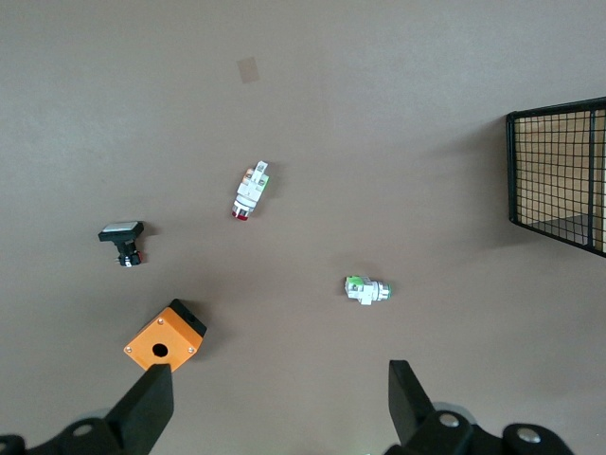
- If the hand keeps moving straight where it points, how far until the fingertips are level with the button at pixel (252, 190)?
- 0.329 m along the approach axis.
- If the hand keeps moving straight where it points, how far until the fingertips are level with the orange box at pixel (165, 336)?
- 0.326 m along the approach axis.
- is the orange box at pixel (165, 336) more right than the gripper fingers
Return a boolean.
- False
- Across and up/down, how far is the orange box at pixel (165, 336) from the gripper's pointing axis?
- You'd move 0.183 m left and 0.109 m down.
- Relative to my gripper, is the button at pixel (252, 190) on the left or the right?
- Left, as far as I can tell.
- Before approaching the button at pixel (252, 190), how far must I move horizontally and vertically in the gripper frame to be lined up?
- Move the gripper 0.061 m left and 0.089 m up.
